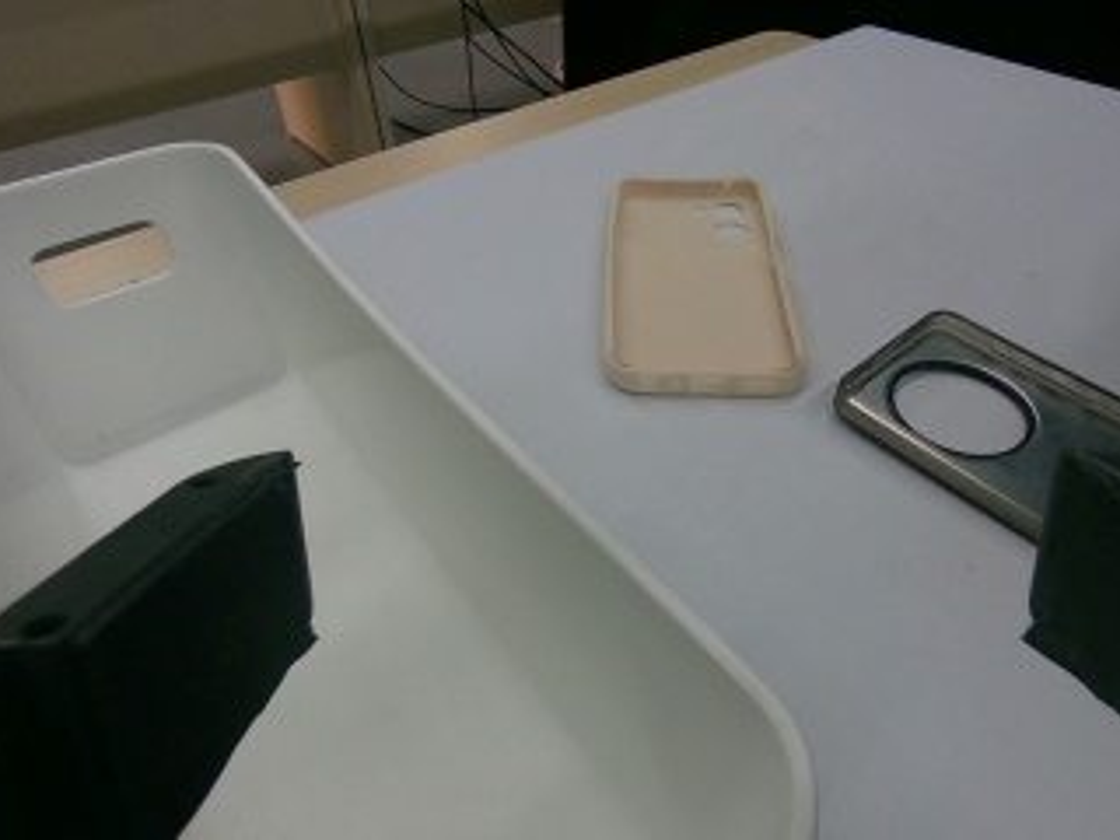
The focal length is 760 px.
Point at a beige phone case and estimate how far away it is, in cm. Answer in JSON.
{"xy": [701, 285], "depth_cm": 35.7}
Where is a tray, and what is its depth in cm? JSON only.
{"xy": [446, 421], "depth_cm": 17.1}
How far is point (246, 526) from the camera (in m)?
0.08
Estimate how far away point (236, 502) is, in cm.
7.5
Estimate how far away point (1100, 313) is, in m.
0.34
